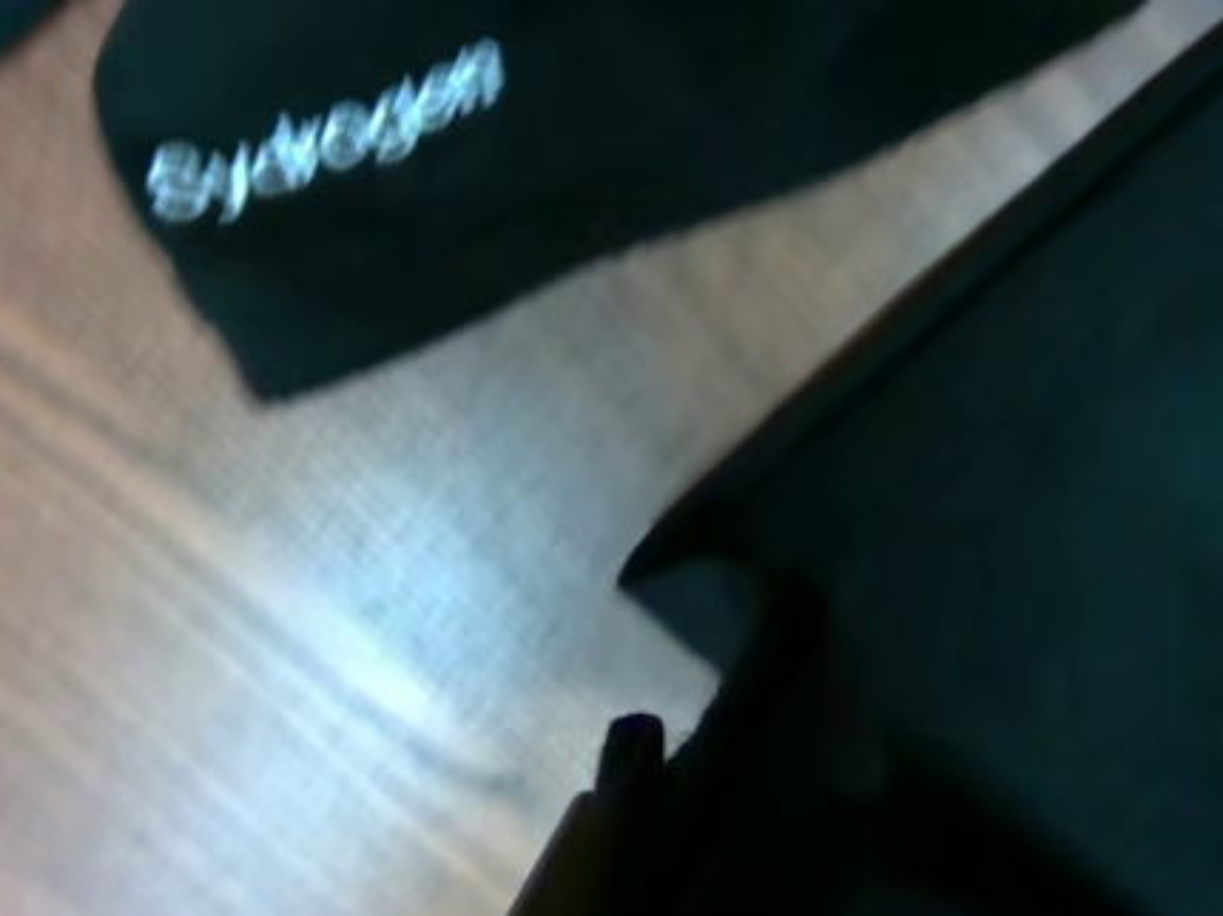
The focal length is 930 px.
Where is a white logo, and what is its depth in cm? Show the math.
Location: (268, 169)
Endpoints: (150, 198), (502, 84)
Size in pixels = sqrt((502 - 150)^2 + (198 - 84)^2) = 370 px
True size ≈ 5.3 cm
Depth = focal length * true size / size in pixels = 930 * 5.3 / 370 = 13.3 cm
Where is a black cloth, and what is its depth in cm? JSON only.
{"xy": [1147, 493], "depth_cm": 14.5}
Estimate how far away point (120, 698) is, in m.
0.192
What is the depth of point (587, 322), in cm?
15.0
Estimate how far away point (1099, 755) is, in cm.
16.3
